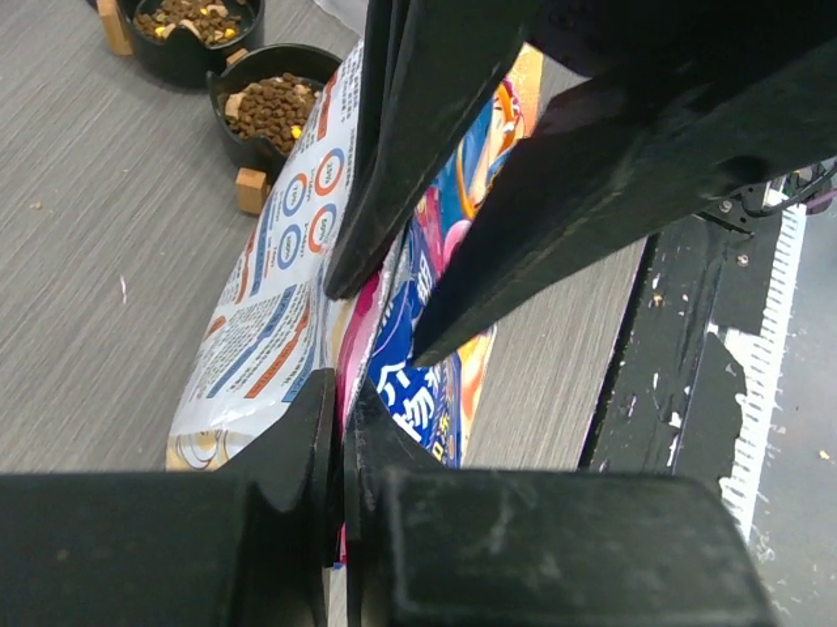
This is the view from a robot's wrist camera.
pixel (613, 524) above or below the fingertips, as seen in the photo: below
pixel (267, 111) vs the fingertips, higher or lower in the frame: higher
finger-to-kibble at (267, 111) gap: 38.5 centimetres
